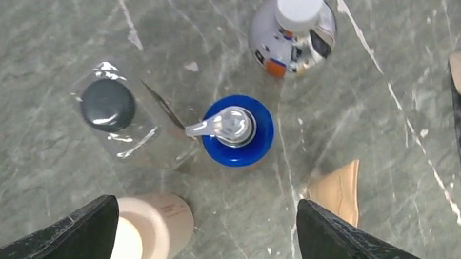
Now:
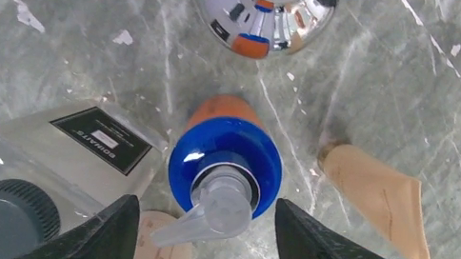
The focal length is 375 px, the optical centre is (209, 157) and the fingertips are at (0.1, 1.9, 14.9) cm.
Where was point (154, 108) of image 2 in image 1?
[198, 118]
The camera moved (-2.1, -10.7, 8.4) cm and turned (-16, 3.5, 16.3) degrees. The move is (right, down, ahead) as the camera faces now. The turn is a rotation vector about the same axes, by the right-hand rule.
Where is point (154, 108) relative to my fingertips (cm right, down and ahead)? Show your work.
Match in image 1: (198, 118)
Lens distortion: small
Corrected for the turn = (198, 118) rotated by (16, -3.5, -16.3) degrees = (147, 16)
Disparity in y = 16 - 108 = -92 px
Pixels from centre = 16 - 157 = -141 px
Depth = (focal length · move down - pixels from centre · move ahead) / disparity = (375 · (-10.7) - (-141) · 8.4) / (-92) = (-4012.5 - (-1184.4)) / (-92) = -2828.1 / (-92) = 30.7 cm
Right of the camera = (x - centre x) · depth / focal length = (154 - 209) · 30.7 / 375 = -4.5 cm
Down from the camera = (y - centre y) · depth / focal length = (108 - 157) · 30.7 / 375 = -4.0 cm
From the fingertips = (right, down, depth) - fingertips = (-4.5, -4.0, 30.7) - (0.1, 1.9, 14.9) = (-4.6, -5.9, 15.8) cm
Between the fingers? no
